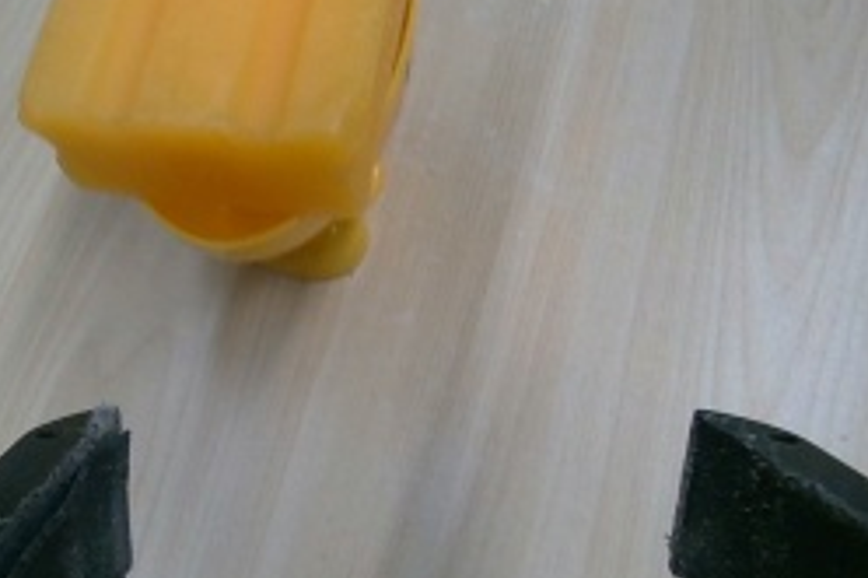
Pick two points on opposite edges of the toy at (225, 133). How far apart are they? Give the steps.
True span: about 7.1 cm
Opposite edges: (40, 133), (390, 133)
Span in pixels = 390 - 40 = 350 px
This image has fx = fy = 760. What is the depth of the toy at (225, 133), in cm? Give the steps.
Distance = focal length * true span / span in pixels = 760 * 7.1 / 350 = 15.4 cm
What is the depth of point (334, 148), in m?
0.142
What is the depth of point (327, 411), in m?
0.214
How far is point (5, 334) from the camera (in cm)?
23.3
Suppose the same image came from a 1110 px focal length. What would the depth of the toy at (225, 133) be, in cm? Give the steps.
Distance = focal length * true span / span in pixels = 1110 * 7.1 / 350 = 22.5 cm
